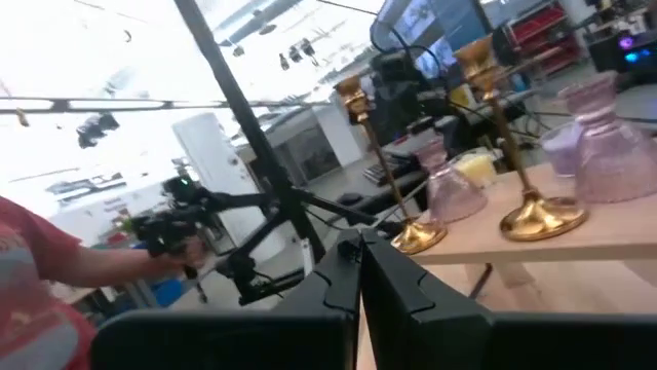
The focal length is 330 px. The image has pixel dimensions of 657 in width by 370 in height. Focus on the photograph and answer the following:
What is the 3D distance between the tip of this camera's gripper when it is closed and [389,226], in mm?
691

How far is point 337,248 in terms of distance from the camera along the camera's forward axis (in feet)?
0.290

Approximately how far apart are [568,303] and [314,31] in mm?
4231

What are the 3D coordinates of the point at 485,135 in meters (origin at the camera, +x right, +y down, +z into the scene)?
(0.539, -0.179, 1.147)

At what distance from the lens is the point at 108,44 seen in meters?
3.071

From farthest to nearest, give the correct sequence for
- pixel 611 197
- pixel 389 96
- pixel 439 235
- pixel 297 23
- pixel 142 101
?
pixel 297 23
pixel 142 101
pixel 389 96
pixel 439 235
pixel 611 197

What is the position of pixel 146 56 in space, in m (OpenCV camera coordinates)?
(-1.877, -1.337, 3.371)

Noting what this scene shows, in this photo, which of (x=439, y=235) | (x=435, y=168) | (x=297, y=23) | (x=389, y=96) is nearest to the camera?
(x=439, y=235)

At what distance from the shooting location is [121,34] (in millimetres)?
3076

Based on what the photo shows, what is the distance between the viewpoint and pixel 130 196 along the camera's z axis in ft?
11.449

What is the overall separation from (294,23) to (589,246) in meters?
4.328

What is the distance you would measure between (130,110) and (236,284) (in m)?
3.332

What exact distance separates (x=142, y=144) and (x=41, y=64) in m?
1.075

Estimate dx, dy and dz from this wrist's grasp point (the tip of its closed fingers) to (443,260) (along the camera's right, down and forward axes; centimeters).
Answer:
(9.9, 5.2, 20.9)

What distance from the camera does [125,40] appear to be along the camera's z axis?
3.141m

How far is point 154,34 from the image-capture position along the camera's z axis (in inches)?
128.62

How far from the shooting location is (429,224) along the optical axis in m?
0.381

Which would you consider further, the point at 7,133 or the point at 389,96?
the point at 7,133

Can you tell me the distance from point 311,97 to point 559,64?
3366mm

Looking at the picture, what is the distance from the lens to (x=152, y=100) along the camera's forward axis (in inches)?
141.20

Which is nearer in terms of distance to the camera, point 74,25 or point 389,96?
point 389,96

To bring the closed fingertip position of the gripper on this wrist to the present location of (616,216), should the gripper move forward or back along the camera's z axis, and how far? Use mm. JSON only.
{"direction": "forward", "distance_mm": 131}

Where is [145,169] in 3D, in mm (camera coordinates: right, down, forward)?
(-2028, -195, 3631)

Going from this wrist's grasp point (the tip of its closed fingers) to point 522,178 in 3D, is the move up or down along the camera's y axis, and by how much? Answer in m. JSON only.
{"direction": "up", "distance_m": 0.026}

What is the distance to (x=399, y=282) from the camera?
0.228ft

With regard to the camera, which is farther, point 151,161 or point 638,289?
point 151,161

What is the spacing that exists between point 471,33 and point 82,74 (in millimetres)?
3604
